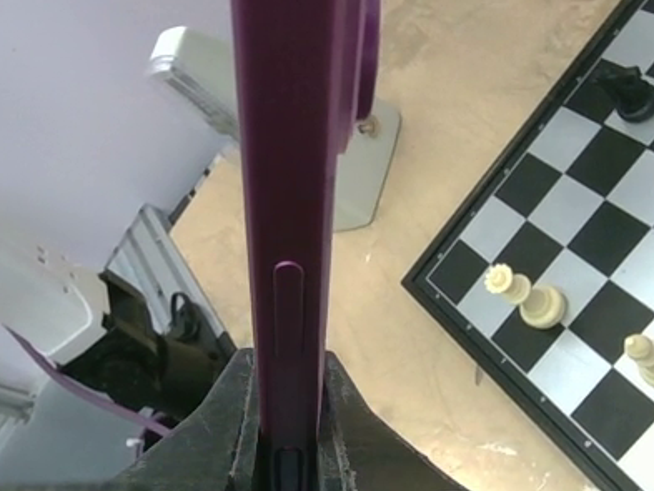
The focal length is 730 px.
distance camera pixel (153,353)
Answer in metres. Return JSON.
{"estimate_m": 0.56}
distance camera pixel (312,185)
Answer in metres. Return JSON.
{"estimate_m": 0.07}
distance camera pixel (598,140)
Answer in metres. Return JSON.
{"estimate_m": 0.44}
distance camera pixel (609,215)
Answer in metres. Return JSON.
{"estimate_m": 0.42}
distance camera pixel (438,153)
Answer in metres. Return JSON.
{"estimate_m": 0.56}
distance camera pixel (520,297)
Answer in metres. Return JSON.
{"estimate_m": 0.40}
